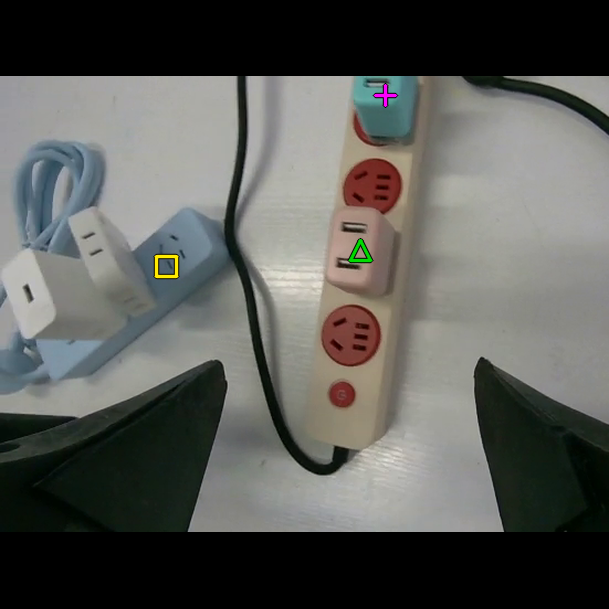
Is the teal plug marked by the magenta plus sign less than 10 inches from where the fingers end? Yes.
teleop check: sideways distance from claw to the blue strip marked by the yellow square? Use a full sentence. Relative to the jaws, the side-to-side position of the blue strip marked by the yellow square is 5.3 inches left.
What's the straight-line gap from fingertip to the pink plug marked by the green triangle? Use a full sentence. The pink plug marked by the green triangle lies roughly 3.7 inches from the fingertips.
